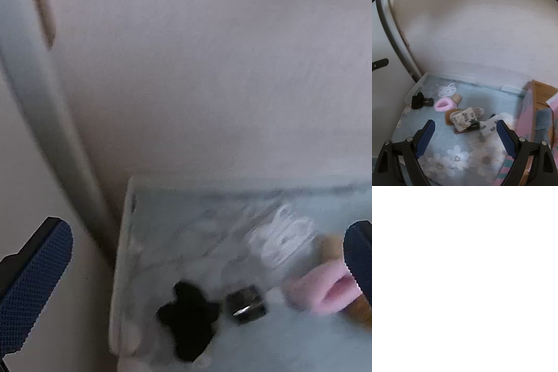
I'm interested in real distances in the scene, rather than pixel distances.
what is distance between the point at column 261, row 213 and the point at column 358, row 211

about 0.133 m

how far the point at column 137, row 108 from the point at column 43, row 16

about 0.117 m

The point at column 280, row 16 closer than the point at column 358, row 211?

yep

